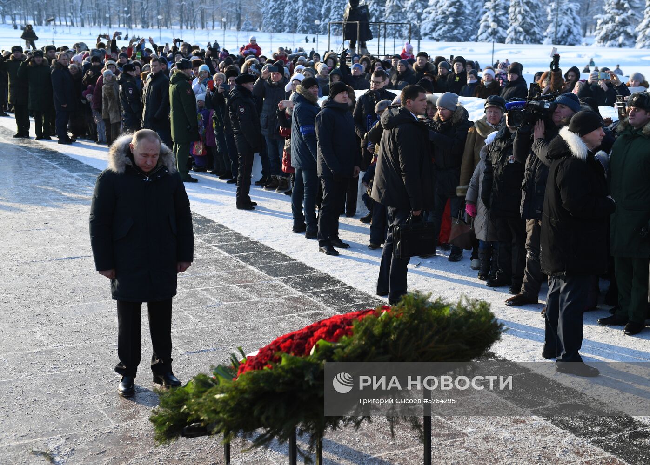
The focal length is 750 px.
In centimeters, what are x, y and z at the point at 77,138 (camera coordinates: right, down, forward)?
(-626, -239, 1892)

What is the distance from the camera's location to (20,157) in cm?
1559

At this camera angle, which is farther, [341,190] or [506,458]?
[341,190]

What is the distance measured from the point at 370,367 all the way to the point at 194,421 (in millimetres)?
898

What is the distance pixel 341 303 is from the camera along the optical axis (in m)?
7.02

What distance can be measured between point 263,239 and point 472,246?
8.72ft

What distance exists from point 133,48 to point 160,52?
74.2 inches

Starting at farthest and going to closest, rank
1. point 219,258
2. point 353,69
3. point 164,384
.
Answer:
point 353,69, point 219,258, point 164,384

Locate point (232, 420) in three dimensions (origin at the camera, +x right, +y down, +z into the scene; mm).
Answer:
(-352, 716, 2842)

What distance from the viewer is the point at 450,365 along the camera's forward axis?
308cm

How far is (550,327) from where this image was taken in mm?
5672

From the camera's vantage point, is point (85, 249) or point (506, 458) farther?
point (85, 249)

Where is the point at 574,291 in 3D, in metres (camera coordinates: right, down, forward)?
(1.78, 0.42, 5.33)

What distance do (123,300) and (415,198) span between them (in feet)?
9.37

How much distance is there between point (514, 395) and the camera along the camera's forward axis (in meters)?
4.99

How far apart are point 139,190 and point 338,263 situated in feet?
12.4

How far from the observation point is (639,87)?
41.3 feet

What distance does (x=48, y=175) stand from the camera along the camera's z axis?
536 inches

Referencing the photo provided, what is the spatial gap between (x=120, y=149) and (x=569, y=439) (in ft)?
10.9

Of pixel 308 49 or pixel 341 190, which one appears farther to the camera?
pixel 308 49

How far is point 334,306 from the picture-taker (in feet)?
22.7

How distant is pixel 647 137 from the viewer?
6098mm

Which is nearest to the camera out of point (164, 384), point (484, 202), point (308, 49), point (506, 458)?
point (506, 458)
